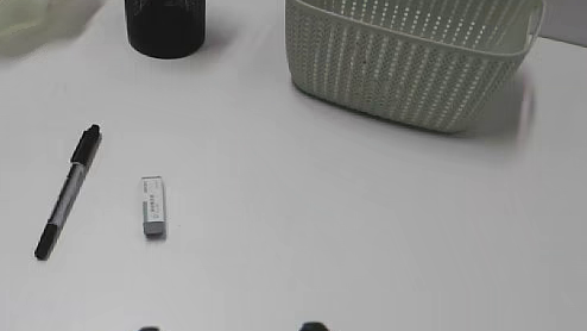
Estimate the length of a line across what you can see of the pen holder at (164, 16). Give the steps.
Actual span ≈ 7.3 cm
Edges: (126, 23), (204, 23)
Span in the image = 204 - 126 = 78 px
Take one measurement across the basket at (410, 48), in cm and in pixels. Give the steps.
Actual span ≈ 18.6 cm
Edges: (288, 60), (523, 60)
Span in the image = 523 - 288 = 235 px
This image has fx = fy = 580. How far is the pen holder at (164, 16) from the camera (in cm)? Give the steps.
Depth = focal length × actual span / span in the image = 580 × 7.3 / 78 = 54.3 cm
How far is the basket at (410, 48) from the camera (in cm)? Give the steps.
Depth = focal length × actual span / span in the image = 580 × 18.6 / 235 = 45.9 cm
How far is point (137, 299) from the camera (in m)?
0.384
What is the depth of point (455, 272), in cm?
41.0
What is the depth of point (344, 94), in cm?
50.3
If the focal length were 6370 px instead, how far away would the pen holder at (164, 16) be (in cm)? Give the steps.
Depth = focal length × actual span / span in the image = 6370 × 7.3 / 78 = 596.2 cm
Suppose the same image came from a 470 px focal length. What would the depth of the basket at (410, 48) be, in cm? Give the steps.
Depth = focal length × actual span / span in the image = 470 × 18.6 / 235 = 37.2 cm
